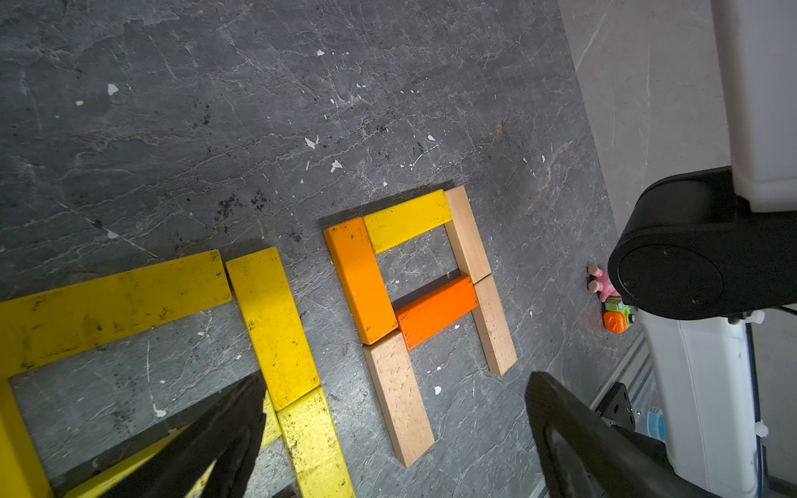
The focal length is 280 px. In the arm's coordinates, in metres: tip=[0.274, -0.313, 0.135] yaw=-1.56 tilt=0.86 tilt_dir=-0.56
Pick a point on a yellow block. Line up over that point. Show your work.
Yellow block: at (397, 223)
Going straight down, the gripper lands at: (310, 352)
Error right in the image: about 0.064 m
Error up in the image: about 0.090 m
Image right, in the arm's axes = (cos(yaw), sin(yaw)) = (cos(-1.56), sin(-1.56)) = (0.011, -1.000)
Image up, in the arm's axes = (-sin(yaw), cos(yaw)) = (1.000, 0.011)
Move = error right * image right + error up * image up = 0.064 * (0.011, -1.000) + 0.090 * (1.000, 0.011) = (0.091, -0.063) m
Goal = tip + move = (0.274, -0.313) + (0.091, -0.063) = (0.365, -0.376) m
Length of the move = sqrt(0.091^2 + (-0.063)^2) = 0.111 m
Lined up before the move (within 0.02 m)? 0.111 >= 0.02, so no
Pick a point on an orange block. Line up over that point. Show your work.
Orange block: at (424, 317)
Going straight down, the gripper lands at: (310, 352)
Error right in the image: about 0.094 m
Error up in the image: about 0.019 m
Image right, in the arm's axes = (cos(yaw), sin(yaw)) = (cos(-1.56), sin(-1.56)) = (0.011, -1.000)
Image up, in the arm's axes = (-sin(yaw), cos(yaw)) = (1.000, 0.011)
Move = error right * image right + error up * image up = 0.094 * (0.011, -1.000) + 0.019 * (1.000, 0.011) = (0.020, -0.094) m
Goal = tip + move = (0.274, -0.313) + (0.020, -0.094) = (0.294, -0.407) m
Length of the move = sqrt(0.020^2 + (-0.094)^2) = 0.096 m
Lined up before the move (within 0.02 m)? 0.096 >= 0.02, so no
